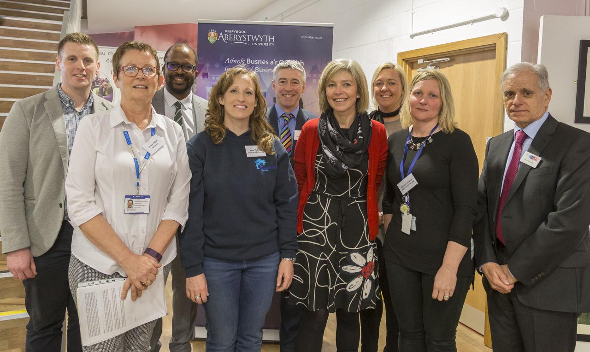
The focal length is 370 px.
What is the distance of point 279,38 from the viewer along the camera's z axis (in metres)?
3.04

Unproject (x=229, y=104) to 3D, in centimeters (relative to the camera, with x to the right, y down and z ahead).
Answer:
(-30, -33, 172)

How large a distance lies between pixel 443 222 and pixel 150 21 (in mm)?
8377

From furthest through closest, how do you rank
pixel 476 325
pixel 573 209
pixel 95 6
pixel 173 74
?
pixel 95 6
pixel 476 325
pixel 173 74
pixel 573 209

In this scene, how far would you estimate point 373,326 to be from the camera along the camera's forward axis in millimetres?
2123

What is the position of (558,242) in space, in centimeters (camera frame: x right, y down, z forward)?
(114, 29, 160)

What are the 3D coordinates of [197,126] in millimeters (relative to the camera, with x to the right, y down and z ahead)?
(-628, -319, 2377)

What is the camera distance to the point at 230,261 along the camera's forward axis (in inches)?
65.8

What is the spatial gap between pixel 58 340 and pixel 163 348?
976 mm

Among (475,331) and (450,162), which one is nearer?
(450,162)

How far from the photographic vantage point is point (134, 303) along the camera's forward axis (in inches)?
59.6

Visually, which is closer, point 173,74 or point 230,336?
point 230,336

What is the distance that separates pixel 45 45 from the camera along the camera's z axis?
4.84 m

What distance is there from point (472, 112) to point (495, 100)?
311 millimetres

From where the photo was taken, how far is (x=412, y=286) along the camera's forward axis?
1.78 m

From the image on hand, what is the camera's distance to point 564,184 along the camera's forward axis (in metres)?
1.61

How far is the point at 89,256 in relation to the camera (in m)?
1.48

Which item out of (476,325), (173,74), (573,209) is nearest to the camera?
(573,209)

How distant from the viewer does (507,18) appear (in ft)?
8.94

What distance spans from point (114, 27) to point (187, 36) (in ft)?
5.90

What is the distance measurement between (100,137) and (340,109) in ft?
3.60

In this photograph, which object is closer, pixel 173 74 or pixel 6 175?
pixel 6 175

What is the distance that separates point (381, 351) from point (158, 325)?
156 cm
